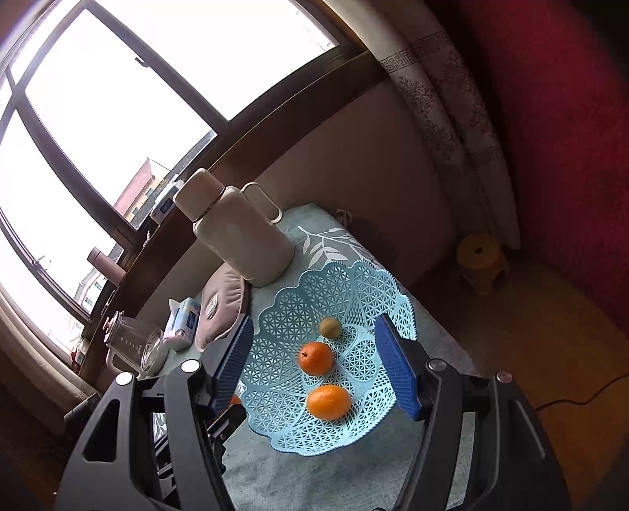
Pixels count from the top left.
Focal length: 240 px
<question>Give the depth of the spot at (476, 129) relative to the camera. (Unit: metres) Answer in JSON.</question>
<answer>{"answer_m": 0.536}</answer>
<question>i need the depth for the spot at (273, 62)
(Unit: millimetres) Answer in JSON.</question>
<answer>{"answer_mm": 596}</answer>
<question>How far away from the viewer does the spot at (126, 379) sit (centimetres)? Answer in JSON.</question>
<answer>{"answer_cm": 6.0}</answer>
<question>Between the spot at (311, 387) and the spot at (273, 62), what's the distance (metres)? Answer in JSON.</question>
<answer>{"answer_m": 0.873}</answer>
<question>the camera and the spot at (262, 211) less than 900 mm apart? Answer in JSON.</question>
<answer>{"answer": true}</answer>
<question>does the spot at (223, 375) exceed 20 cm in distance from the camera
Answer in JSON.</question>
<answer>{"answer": false}</answer>
